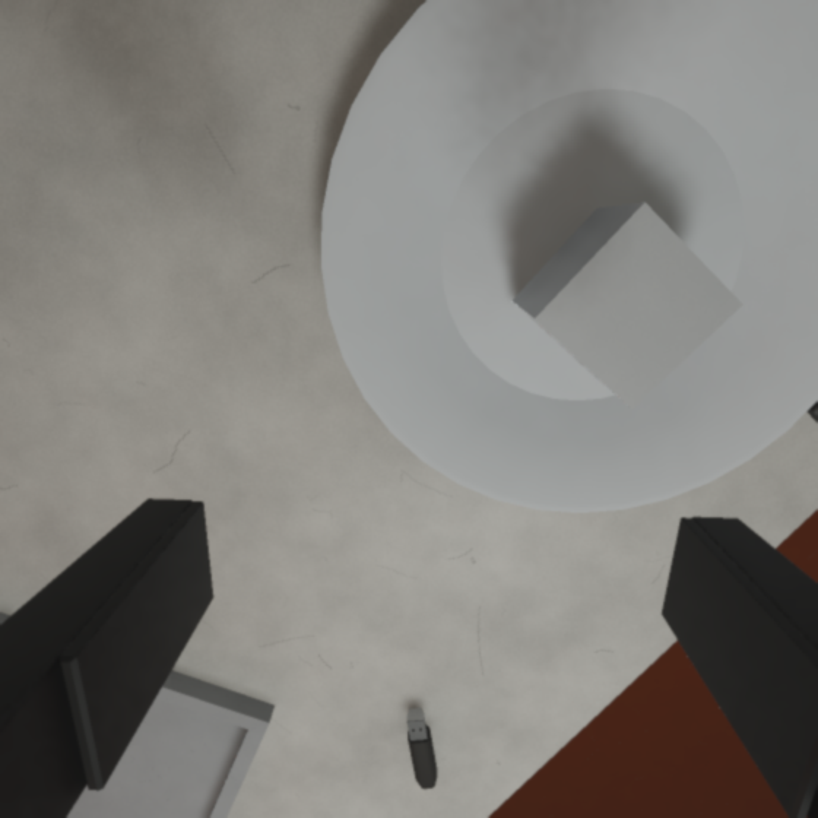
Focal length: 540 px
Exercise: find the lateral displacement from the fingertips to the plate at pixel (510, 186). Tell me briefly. Probably 1.0 inches to the right.
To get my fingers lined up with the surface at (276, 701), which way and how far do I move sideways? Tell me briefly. From here, 2.8 inches to the left.
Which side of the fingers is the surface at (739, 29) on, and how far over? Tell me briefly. Estimate: 3.5 inches to the right.
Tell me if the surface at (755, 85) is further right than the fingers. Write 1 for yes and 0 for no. 1
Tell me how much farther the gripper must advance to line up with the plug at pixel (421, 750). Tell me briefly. Roughly 4.3 inches ahead of the tips.
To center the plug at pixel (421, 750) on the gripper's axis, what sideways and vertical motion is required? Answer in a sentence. Move 0.1 inches to the left and 7.0 inches down to align with the plug at pixel (421, 750).
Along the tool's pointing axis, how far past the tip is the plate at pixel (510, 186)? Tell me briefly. Close to 4.5 inches.
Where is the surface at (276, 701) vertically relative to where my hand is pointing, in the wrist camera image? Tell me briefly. A correction of 6.3 inches down.
